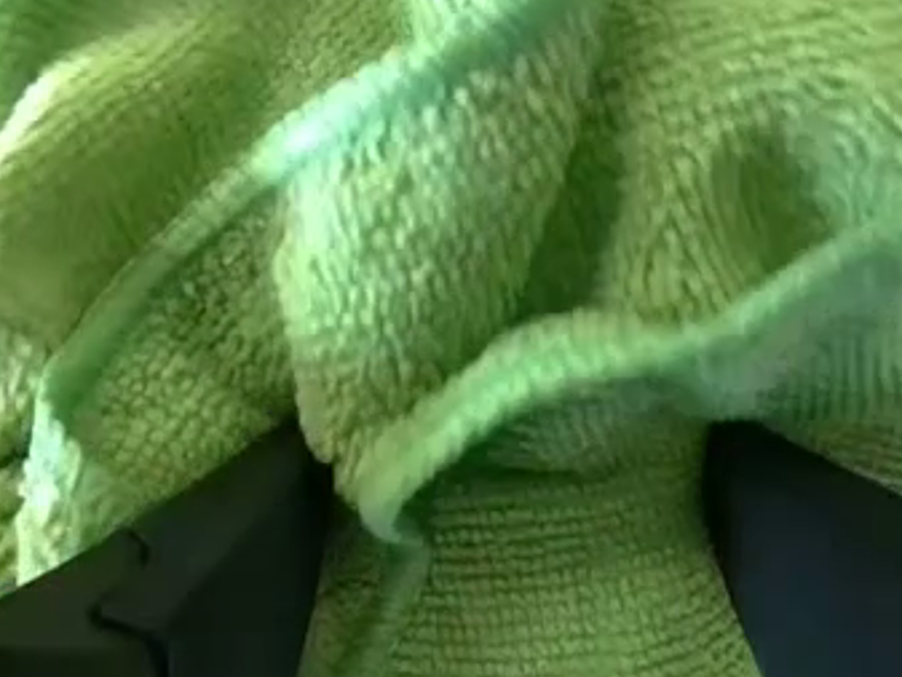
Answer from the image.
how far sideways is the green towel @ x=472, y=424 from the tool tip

left 8 mm

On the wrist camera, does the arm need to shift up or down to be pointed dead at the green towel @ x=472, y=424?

up

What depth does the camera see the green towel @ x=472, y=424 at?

about 84 mm

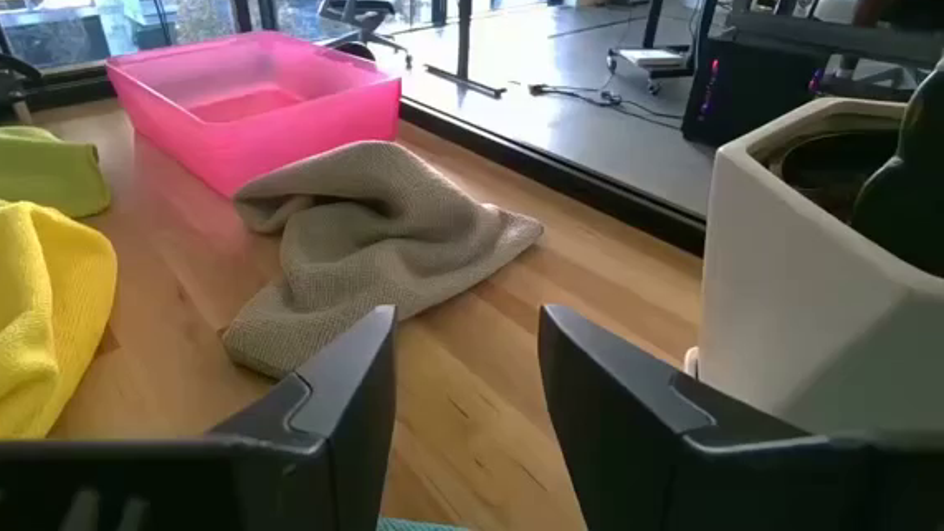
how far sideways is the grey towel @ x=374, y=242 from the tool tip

left 40 mm

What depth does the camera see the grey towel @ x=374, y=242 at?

about 326 mm

